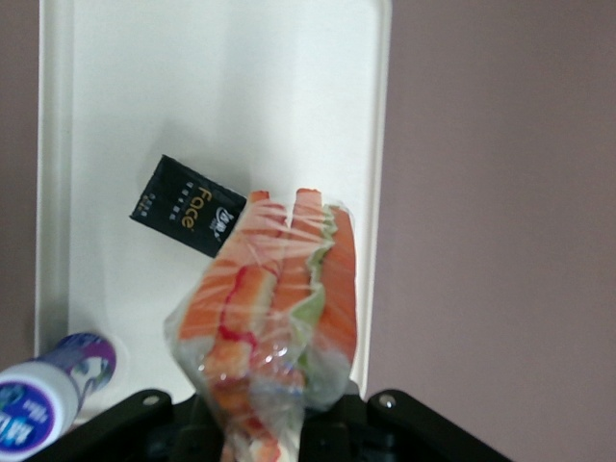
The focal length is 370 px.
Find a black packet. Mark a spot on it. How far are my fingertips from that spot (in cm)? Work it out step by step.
Where the fingertips would meet: pixel (289, 359), depth ≈ 15.5 cm
Black packet: pixel (188, 218), depth ≈ 27.6 cm
Forward = object depth − fingertip depth = 27.6 − 15.5 = 12.1 cm
Right of the fingertips ≈ -8.3 cm
Down from the fingertips ≈ -6.3 cm
Total distance = √(forward² + right² + down²) = √(12.1² + (-8.3)² + (-6.3)²) = 16.0 cm
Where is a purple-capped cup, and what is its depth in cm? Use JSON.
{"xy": [54, 390], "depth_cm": 22.5}
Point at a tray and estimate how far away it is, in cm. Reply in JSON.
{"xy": [144, 106], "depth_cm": 29.5}
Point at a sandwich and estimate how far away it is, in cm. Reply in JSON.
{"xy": [279, 299], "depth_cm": 11.6}
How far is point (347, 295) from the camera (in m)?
0.127
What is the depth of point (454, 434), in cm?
8.8
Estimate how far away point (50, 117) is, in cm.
28.7
